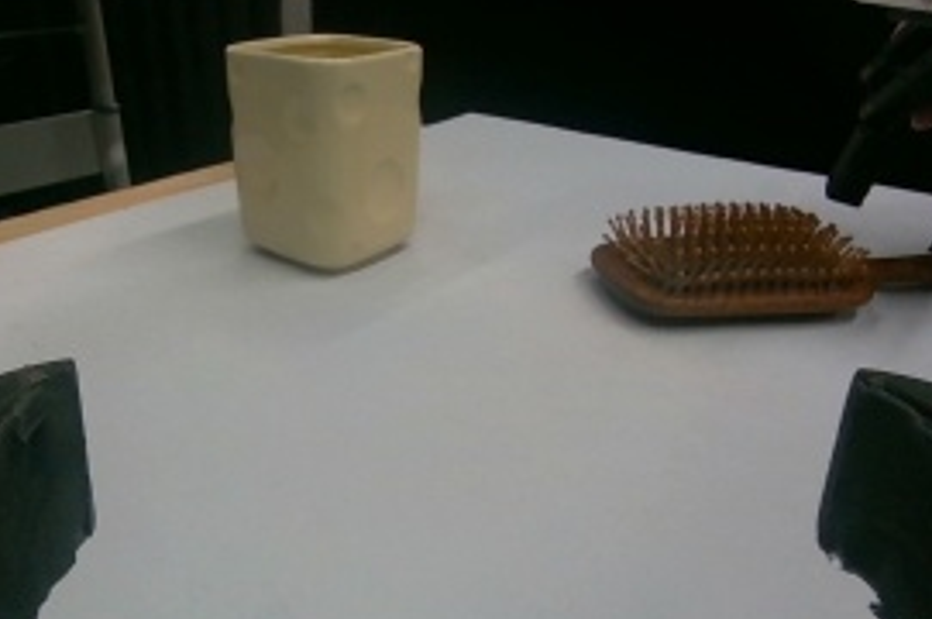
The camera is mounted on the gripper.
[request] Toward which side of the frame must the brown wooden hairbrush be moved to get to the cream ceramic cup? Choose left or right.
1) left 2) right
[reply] 1) left
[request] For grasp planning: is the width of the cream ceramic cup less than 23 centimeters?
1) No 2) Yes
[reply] 2) Yes
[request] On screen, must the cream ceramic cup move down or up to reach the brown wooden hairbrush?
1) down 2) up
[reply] 1) down
